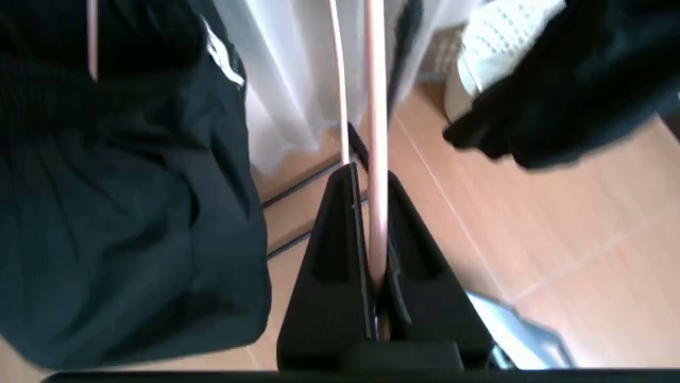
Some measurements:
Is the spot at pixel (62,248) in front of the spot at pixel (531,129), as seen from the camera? Yes
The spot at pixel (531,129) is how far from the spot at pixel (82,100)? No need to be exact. 19 in
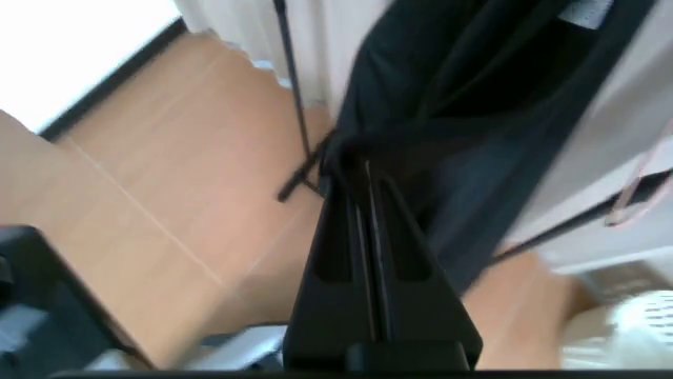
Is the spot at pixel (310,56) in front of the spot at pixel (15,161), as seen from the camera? Yes
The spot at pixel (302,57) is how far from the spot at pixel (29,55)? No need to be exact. 41 in
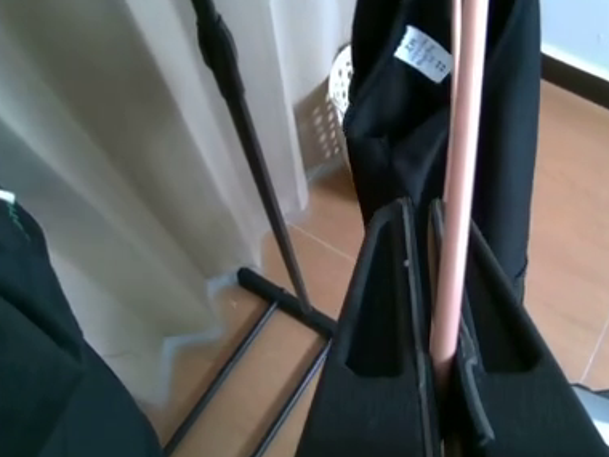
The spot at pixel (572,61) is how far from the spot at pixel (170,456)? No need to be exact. 58 in
